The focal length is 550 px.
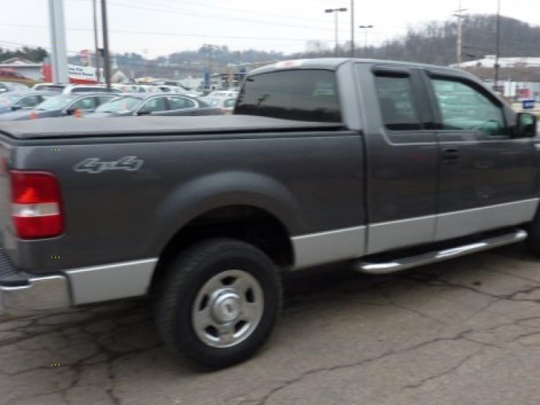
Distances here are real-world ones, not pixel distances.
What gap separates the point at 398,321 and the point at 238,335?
51.9 inches

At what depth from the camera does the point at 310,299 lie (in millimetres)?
4596

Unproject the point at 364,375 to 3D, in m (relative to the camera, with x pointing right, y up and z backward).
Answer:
(0.57, -1.04, -3.36)

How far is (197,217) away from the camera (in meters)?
3.28

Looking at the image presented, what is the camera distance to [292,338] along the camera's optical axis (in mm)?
3878

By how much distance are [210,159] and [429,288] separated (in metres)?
2.54

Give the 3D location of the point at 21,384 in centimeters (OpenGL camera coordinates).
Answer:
(-147, -108, -335)

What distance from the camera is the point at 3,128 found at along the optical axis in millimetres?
3421

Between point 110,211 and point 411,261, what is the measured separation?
7.53ft

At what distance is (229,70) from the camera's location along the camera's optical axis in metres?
71.7

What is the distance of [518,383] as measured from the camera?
10.6 ft

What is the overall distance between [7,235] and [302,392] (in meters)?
1.89

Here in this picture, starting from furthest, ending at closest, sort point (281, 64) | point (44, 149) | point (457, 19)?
1. point (457, 19)
2. point (281, 64)
3. point (44, 149)

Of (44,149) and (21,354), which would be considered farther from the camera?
(21,354)

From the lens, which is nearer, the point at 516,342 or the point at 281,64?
the point at 516,342

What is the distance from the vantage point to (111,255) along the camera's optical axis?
3007 millimetres

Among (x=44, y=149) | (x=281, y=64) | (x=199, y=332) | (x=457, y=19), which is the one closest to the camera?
(x=44, y=149)

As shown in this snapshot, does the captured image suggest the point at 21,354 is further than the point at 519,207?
No

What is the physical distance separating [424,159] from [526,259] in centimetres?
215

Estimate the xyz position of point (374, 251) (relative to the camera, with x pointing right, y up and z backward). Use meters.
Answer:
(0.77, -0.36, -4.05)

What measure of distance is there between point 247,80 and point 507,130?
243cm

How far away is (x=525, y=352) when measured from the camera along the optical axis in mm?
3593

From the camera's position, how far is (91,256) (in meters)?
2.95
